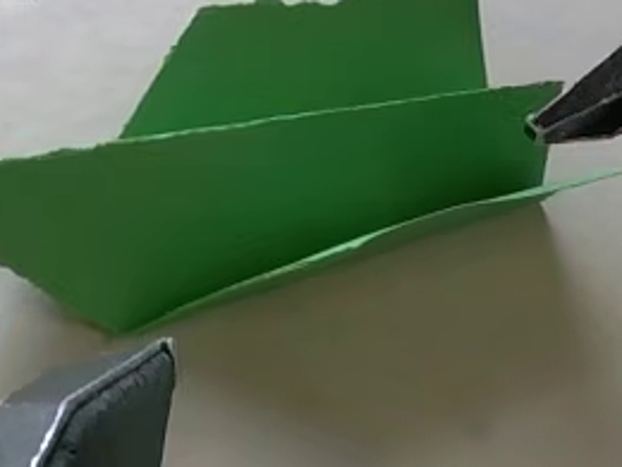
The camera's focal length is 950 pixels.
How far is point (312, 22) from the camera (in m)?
0.204
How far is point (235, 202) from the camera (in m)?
0.177
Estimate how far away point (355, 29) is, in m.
0.208
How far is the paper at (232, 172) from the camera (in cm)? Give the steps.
Real span ≈ 5.8 cm
Endpoints: (187, 29), (269, 287)
Span in the image = sqrt((269 - 187)^2 + (287 - 29)^2) = 271 px
Depth = focal length * real span / span in the image = 950 * 5.8 / 271 = 20.3 cm
